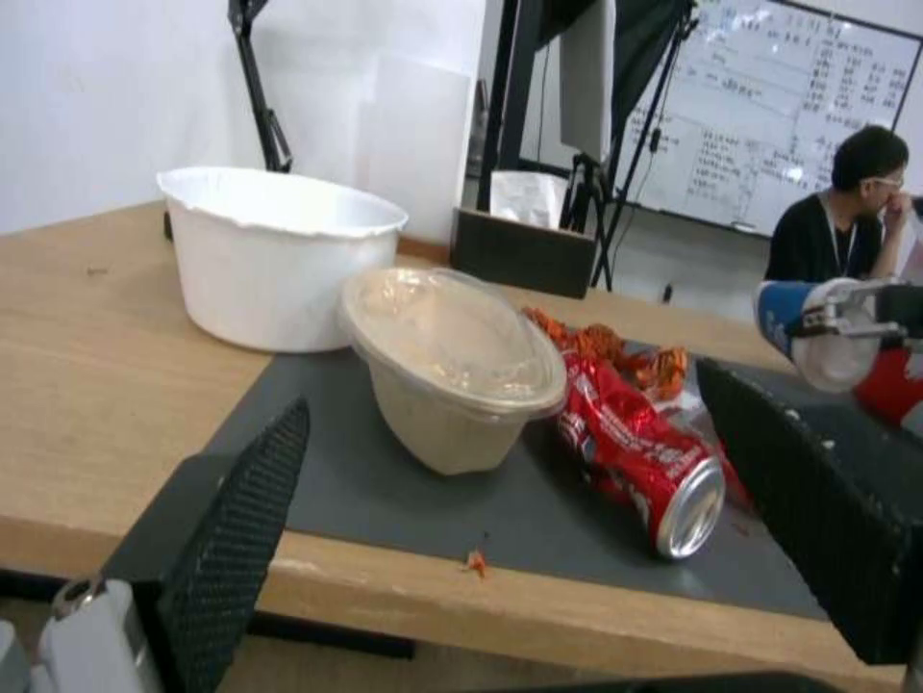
depth to the can: 297 mm.
the bowl camera distance: 277 mm.
the bowl width, estimated: 172 mm.
